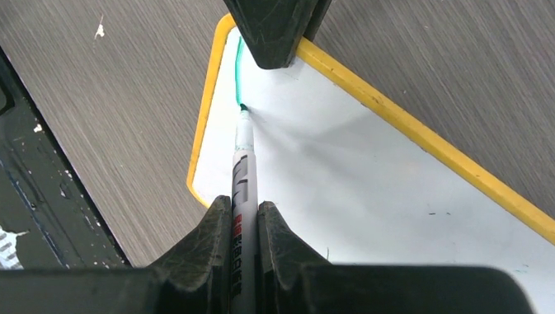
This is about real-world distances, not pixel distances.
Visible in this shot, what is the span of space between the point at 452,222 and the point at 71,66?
34.8 centimetres

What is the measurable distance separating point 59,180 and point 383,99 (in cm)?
33.9

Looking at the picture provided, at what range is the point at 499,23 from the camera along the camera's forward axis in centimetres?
29.6

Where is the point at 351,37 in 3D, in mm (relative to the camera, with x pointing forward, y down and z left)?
(308, -101, -62)

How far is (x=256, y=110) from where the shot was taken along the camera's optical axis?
0.566 feet

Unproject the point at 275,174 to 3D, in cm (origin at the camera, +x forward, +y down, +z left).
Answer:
(19.8, 1.0, 0.1)

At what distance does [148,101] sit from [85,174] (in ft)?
0.327

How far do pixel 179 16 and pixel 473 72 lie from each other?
0.257m

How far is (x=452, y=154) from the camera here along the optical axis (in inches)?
5.17

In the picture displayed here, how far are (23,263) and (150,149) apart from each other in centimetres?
19.1

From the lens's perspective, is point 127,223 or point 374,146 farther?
point 127,223

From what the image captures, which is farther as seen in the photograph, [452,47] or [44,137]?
[44,137]

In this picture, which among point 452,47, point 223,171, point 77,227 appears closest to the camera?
point 223,171

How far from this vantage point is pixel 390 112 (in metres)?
0.132

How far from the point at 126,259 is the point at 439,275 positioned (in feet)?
1.203

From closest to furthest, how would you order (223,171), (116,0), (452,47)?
(223,171), (452,47), (116,0)

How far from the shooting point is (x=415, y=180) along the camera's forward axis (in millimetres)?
154

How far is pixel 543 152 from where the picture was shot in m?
0.301

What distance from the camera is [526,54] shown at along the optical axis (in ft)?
0.972

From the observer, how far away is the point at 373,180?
16.5cm

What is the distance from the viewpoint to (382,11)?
0.998ft

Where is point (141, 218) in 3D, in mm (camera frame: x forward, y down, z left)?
(341, 61, 134)

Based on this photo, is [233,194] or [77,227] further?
[77,227]
